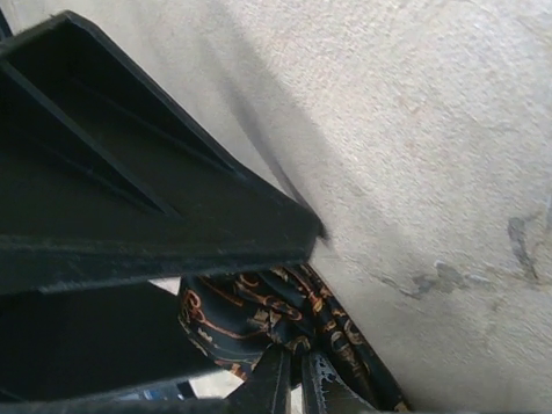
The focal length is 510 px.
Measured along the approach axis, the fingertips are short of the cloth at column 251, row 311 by 0.2 in.
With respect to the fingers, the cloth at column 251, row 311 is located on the left.
